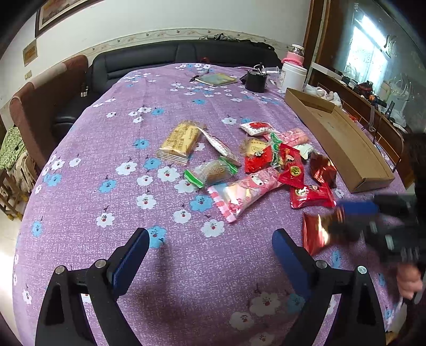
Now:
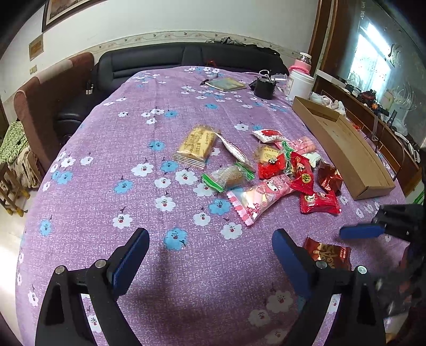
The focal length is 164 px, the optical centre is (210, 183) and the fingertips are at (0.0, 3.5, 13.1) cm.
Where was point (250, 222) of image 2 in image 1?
[232, 219]
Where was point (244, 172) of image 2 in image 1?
[227, 166]
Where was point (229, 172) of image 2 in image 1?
[210, 166]
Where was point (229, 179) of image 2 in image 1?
[210, 174]
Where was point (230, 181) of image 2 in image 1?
[211, 176]
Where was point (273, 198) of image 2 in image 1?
[258, 193]
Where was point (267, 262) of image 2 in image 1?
[251, 261]
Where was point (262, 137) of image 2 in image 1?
[250, 130]
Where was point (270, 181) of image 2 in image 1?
[255, 174]
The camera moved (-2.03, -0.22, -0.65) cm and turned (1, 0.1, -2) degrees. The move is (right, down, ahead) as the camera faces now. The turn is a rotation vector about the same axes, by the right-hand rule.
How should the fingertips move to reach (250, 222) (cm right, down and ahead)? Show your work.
In image 1: (232, 219)
Lens distortion: small
Without the rotation = (232, 219) rotated by (-1, -0.1, 2) degrees = (230, 223)
Shift in x = 230 - 250 = -20 px
Pixels from centre = 230 - 210 = 20 px
Depth = (focal length * move right - pixels from centre * move ahead) / shift = (164 * (-2.03) - 20 * (-0.65)) / (-20) = (-332.92 - (-13)) / (-20) = -319.92 / (-20) = 16.0 cm
Right of the camera: about 4.1 cm
Down from the camera: about 4.0 cm
Offset = (right, down, depth) - fingertips = (4.1, 4.0, 16.0) - (0.0, 3.5, 13.1) = (4.1, 0.5, 2.9) cm
Would closing now pinch that exact spot? no
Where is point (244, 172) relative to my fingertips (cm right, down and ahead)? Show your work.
In image 1: (227, 166)
Lens distortion: small
Without the rotation = (227, 166) rotated by (-1, -0.1, 2) degrees = (227, 169)
Shift in x = 227 - 244 = -17 px
Pixels from centre = 227 - 210 = 17 px
Depth = (focal length * move right - pixels from centre * move ahead) / shift = (164 * (-2.03) - 17 * (-0.65)) / (-17) = (-332.92 - (-11.05)) / (-17) = -321.87 / (-17) = 18.9 cm
Right of the camera = (x - centre x) * depth / focal length = (244 - 210) * 18.9 / 164 = 3.9 cm
Down from the camera = (y - centre y) * depth / focal length = (172 - 183) * 18.9 / 164 = -1.3 cm
Offset = (right, down, depth) - fingertips = (3.9, -1.3, 18.9) - (0.0, 3.5, 13.1) = (3.9, -4.8, 5.8) cm
Would closing now pinch that exact spot? no
